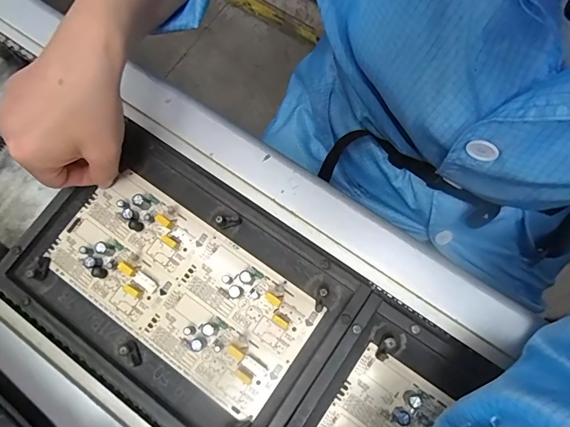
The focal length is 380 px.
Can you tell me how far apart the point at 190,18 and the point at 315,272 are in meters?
0.241

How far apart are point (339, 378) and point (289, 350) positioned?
0.042m

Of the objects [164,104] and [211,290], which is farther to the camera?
[164,104]

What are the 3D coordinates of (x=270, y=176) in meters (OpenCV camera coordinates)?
(-0.012, -0.031, 0.317)

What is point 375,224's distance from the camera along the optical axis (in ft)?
0.995

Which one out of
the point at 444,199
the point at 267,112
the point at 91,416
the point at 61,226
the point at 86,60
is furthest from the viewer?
the point at 267,112

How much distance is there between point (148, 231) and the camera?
32.1 centimetres

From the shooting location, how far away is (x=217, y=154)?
0.325 metres

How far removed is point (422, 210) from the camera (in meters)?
0.434

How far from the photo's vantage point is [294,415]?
0.896 ft

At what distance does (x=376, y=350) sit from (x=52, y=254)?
0.901 ft

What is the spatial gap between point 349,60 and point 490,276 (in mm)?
349

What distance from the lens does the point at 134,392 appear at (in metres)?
0.286

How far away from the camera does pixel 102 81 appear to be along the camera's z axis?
25.2cm

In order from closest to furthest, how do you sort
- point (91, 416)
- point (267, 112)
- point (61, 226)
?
point (91, 416) < point (61, 226) < point (267, 112)

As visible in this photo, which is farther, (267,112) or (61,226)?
(267,112)

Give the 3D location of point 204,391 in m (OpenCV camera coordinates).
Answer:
(-0.061, 0.135, 0.288)

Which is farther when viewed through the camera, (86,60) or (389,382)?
(389,382)

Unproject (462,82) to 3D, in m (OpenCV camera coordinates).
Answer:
(0.113, -0.083, 0.248)

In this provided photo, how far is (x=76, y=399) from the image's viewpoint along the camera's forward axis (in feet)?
0.940

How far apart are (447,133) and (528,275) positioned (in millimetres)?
308

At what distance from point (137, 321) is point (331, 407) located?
16.4cm

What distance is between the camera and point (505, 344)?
11.09 inches
